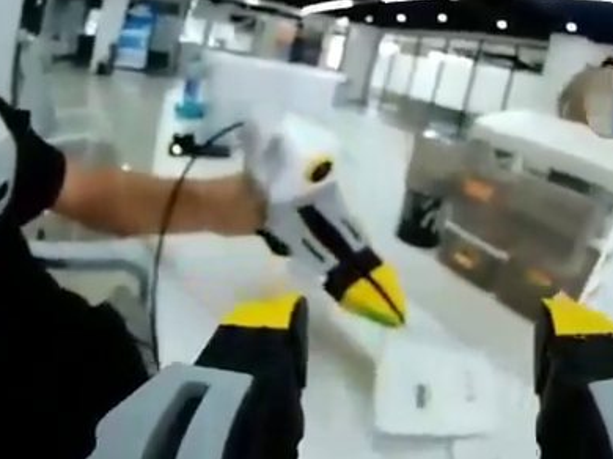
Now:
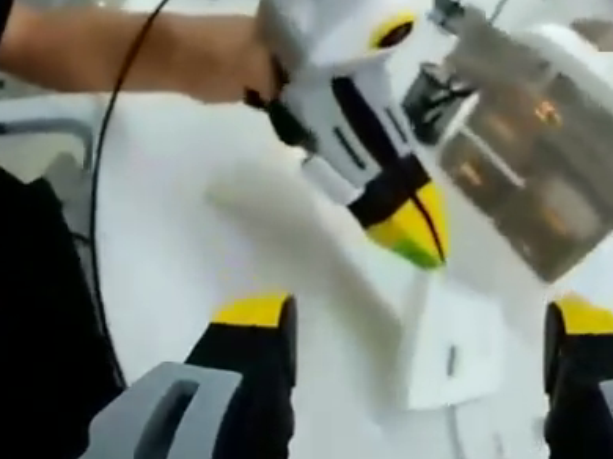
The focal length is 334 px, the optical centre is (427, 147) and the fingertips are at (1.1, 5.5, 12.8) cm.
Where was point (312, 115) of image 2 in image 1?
[284, 233]
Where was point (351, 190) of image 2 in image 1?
[320, 279]
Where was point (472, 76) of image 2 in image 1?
[438, 181]
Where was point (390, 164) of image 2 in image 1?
[346, 257]
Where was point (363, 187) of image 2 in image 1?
[326, 275]
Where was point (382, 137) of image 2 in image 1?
[340, 240]
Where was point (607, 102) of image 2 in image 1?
[553, 163]
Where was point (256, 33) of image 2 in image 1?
[245, 186]
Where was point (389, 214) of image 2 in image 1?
[344, 291]
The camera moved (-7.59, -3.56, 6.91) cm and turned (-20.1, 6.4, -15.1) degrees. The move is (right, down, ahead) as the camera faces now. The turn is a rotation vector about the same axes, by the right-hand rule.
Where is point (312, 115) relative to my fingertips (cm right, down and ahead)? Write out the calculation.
In image 1: (284, 233)
Lens distortion: too large to triangulate
Depth by eye ≈ 15.9 cm
Right of the camera ≈ -5.7 cm
Down from the camera ≈ -1.6 cm
Offset = (right, down, depth) − fingertips = (-5.7, -1.6, 15.9) − (1.1, 5.5, 12.8) = (-6.8, -7.1, 3.1) cm
Would the fingertips close on that exact spot? no
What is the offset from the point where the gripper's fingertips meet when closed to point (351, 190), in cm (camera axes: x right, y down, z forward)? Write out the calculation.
In image 1: (320, 279)
Lens distortion: too large to triangulate
Depth by eye ≈ 16.4 cm
Right of the camera = (x − centre x) × depth / focal length = (351 − 427) × 16.4 / 334 = -3.7 cm
Down from the camera = (y − centre y) × depth / focal length = (190 − 147) × 16.4 / 334 = 2.1 cm
Offset = (right, down, depth) − fingertips = (-3.7, 2.1, 16.4) − (1.1, 5.5, 12.8) = (-4.8, -3.4, 3.6) cm
Would the fingertips close on that exact spot? no
